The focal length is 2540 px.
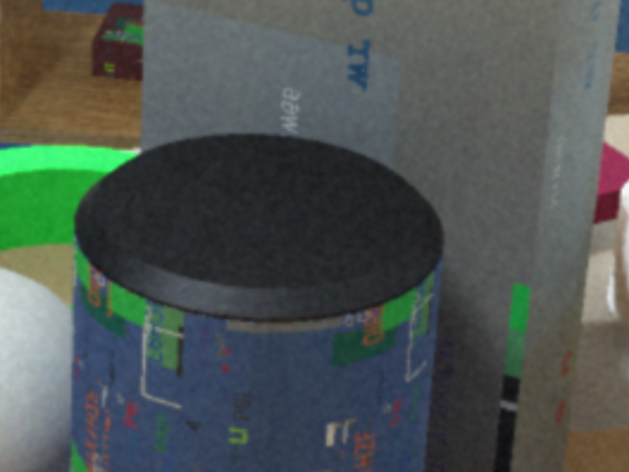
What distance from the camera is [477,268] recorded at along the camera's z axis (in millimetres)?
542

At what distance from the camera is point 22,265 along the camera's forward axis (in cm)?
70.3

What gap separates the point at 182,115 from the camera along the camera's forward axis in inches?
22.01

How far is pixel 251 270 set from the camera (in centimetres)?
48.2

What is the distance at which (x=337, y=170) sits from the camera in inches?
20.52

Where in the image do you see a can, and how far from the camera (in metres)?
[248, 418], 0.485 metres

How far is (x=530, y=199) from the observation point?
20.85 inches
